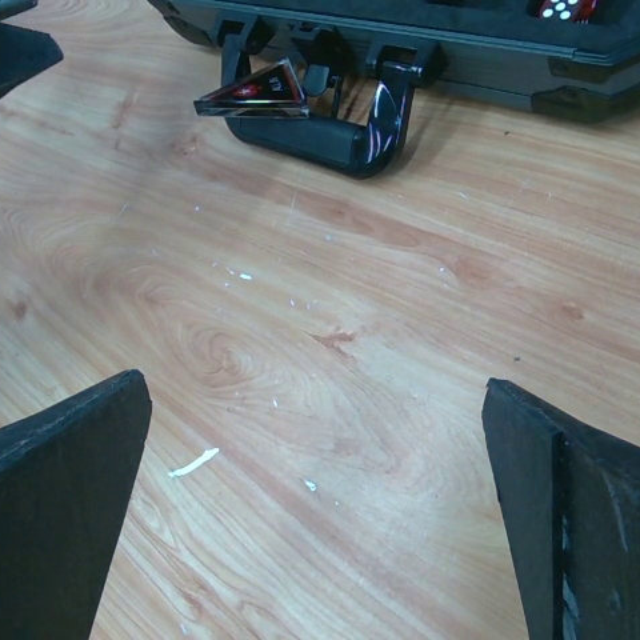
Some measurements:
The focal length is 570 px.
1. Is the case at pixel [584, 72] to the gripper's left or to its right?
Right.
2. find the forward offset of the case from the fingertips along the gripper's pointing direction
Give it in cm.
13.8 cm.
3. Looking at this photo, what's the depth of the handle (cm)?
29.7 cm.
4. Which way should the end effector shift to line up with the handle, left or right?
Right.
